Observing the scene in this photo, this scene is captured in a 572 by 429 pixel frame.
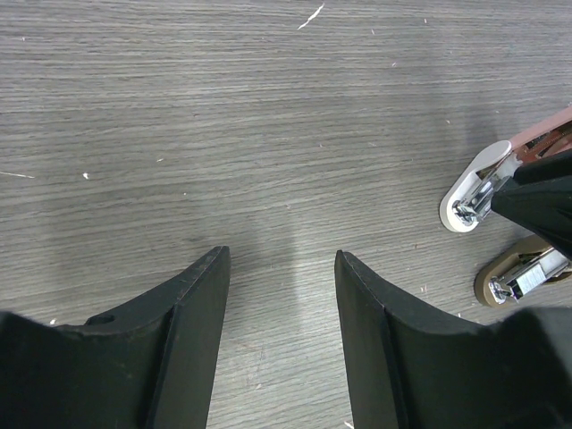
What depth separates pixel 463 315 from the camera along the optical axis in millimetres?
234

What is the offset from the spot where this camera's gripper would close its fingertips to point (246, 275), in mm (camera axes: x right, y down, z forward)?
(-20, 16, 46)

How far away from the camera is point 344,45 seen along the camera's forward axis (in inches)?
8.63

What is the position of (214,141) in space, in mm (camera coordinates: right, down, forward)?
(-40, -41, 194)

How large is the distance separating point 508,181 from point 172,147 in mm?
196

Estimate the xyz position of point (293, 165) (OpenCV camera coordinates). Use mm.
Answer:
(4, -30, 206)

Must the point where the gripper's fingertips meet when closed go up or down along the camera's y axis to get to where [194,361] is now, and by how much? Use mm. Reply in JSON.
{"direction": "down", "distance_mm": 21}

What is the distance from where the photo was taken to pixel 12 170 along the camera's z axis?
167 millimetres

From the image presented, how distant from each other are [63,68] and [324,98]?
0.142 m

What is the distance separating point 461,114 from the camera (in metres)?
0.241

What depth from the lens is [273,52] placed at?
0.206 meters

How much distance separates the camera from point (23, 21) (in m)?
0.171

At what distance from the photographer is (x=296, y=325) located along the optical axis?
201 millimetres

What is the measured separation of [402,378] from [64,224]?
17.2 cm

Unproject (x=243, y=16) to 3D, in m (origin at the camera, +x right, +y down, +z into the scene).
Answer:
(-0.025, -0.116, 0.202)

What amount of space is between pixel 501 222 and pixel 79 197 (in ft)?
0.876

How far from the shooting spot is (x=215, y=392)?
187 mm

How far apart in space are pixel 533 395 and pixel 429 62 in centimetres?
24.6

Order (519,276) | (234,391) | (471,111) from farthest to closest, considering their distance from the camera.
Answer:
(471,111), (519,276), (234,391)

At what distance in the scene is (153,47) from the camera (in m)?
0.188

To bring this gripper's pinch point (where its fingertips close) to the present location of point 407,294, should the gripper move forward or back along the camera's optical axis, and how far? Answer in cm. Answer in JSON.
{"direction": "back", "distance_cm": 5.5}

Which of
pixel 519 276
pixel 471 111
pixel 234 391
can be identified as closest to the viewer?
pixel 234 391

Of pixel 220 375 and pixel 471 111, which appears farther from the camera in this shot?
pixel 471 111

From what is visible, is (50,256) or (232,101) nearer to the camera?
(50,256)

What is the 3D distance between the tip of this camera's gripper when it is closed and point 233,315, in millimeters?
63

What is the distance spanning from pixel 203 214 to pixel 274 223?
4.0 cm
